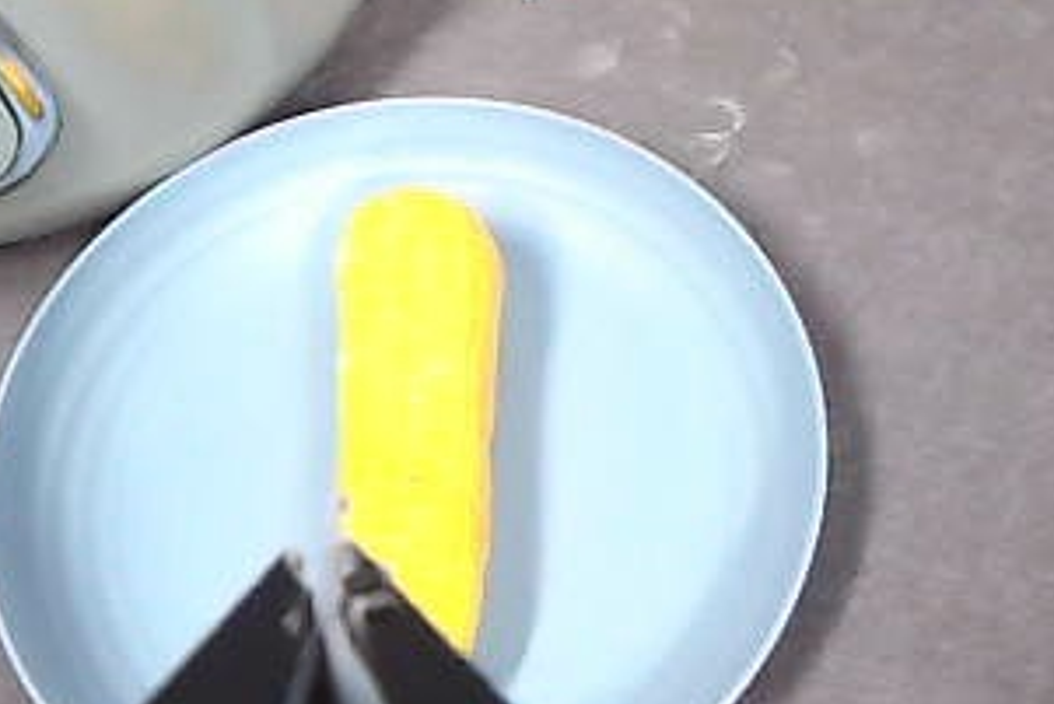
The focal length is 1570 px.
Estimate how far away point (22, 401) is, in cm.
39.9
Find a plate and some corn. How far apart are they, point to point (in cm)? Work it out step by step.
Plate: at (162, 429), depth ≈ 40.4 cm
Corn: at (418, 264), depth ≈ 37.5 cm
Offset across the image ≈ 7.6 cm
Depth offset = 40.4 - 37.5 = 2.9 cm
Total distance = sqrt(offset across the image^2 + depth offset^2) = sqrt(7.6^2 + 2.9^2) = 8.1 cm
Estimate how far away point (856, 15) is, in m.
0.438
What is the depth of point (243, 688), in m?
0.103
